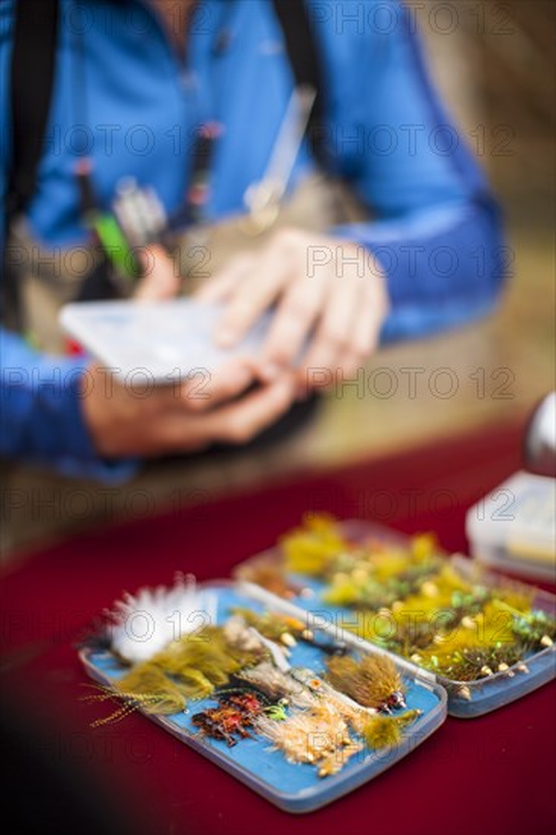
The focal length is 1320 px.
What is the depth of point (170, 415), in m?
0.708
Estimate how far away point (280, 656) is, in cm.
54.3
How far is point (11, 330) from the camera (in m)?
0.737
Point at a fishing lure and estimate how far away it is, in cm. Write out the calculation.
Pixel: (158, 618)
Opposite edges: (110, 641), (213, 592)
Size in pixels = sqrt((213 - 110)^2 + (641 - 592)^2) = 114 px
Real size: about 5.0 cm
Depth = focal length * real size / size in pixels = 1320 * 5.0 / 114 = 57.9 cm
